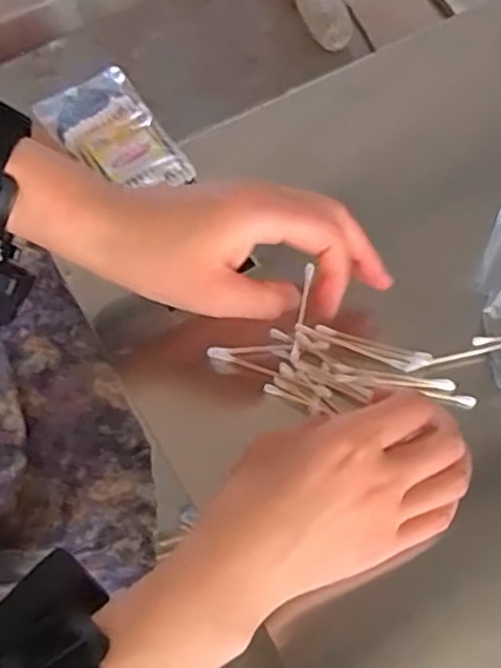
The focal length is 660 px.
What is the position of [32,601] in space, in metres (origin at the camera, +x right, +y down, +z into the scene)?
(-0.096, 0.120, 0.293)

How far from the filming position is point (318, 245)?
337 mm

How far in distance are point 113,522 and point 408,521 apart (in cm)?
21.7

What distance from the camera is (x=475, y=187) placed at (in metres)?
1.117

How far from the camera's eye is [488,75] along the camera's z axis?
39.82 inches

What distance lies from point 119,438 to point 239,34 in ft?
3.313

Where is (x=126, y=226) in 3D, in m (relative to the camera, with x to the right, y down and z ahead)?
(-0.055, -0.046, 0.332)

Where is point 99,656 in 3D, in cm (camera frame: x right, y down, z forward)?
(-5.8, 12.6, 24.9)

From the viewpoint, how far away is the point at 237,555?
0.888ft

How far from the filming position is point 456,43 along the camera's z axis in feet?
3.321

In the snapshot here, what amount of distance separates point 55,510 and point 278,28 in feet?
3.489

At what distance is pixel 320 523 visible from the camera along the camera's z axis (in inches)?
11.02

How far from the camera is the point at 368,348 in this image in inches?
15.35

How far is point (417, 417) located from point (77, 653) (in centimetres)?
17.7

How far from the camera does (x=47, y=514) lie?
0.477 m

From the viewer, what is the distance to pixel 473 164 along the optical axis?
109.9cm
